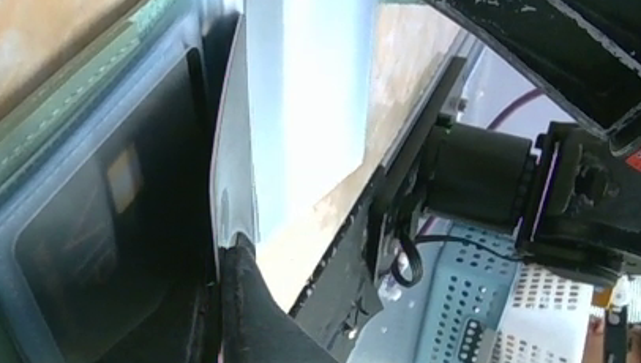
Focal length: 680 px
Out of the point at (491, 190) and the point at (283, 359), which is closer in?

The point at (283, 359) is nearer the lens.

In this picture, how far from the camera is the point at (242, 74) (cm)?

Approximately 15.0 centimeters.

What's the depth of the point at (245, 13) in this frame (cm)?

It's 14.6 centimeters away.

